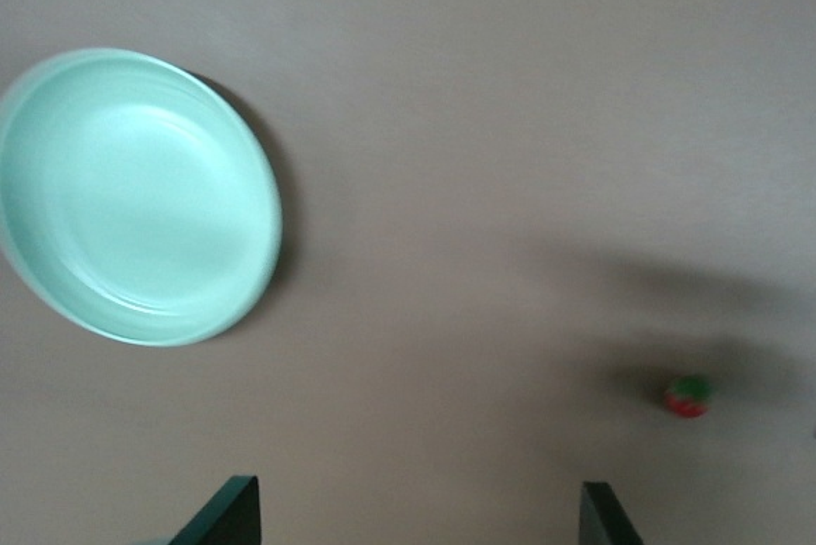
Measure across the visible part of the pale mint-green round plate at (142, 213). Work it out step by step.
Actual size: about 19.7 cm
Edge pixels: (140, 54), (140, 344)
Size in pixels = 344 - 54 = 290 px
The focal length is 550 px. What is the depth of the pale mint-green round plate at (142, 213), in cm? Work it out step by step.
Depth = focal length * actual size / size in pixels = 550 * 19.7 / 290 = 37.4 cm
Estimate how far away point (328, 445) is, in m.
0.441
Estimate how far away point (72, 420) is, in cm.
44.2
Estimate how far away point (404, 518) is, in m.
0.458
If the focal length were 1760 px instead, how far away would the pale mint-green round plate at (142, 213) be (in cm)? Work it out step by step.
Depth = focal length * actual size / size in pixels = 1760 * 19.7 / 290 = 119.6 cm
